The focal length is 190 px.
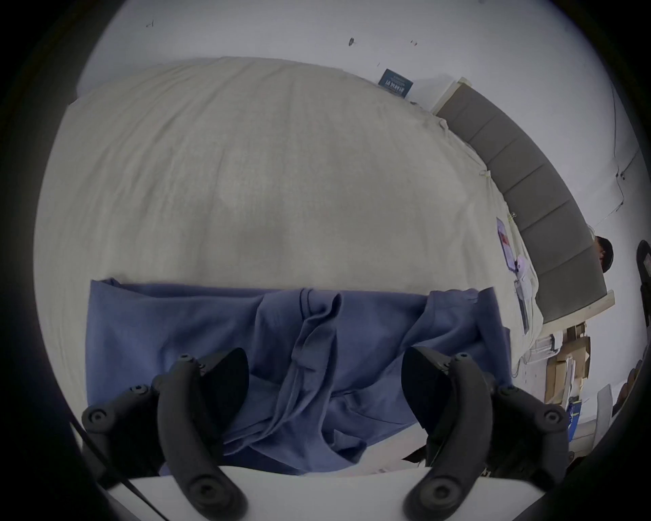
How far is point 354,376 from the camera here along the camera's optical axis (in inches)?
5.66

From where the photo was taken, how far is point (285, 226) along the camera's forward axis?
7.17 inches

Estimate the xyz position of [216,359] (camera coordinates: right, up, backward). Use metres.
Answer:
(-0.051, -0.046, -0.074)

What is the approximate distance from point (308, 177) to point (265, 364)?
19.9 cm

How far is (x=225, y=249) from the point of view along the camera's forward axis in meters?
0.153

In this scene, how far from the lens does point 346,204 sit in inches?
8.68

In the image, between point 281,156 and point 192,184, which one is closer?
point 192,184

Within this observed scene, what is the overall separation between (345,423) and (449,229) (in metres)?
0.324

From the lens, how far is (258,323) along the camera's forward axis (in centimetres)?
13.1

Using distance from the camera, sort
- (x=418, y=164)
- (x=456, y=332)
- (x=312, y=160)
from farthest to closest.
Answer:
(x=418, y=164) > (x=312, y=160) > (x=456, y=332)

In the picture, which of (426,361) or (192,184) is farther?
(192,184)

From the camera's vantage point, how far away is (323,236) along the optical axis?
7.62 inches

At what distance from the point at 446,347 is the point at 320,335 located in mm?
124

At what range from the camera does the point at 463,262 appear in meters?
0.274

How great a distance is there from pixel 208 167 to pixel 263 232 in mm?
107

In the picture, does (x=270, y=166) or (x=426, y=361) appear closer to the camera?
(x=426, y=361)

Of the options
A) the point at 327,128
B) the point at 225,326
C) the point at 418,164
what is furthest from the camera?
the point at 418,164

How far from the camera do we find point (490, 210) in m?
0.413

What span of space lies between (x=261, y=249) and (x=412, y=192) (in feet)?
0.846

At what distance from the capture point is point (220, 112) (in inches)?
8.32

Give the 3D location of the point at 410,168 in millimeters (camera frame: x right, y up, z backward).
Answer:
(161, 178, -317)

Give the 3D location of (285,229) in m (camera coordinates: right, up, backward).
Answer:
(-0.039, 0.030, -0.181)

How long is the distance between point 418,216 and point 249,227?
0.782 ft
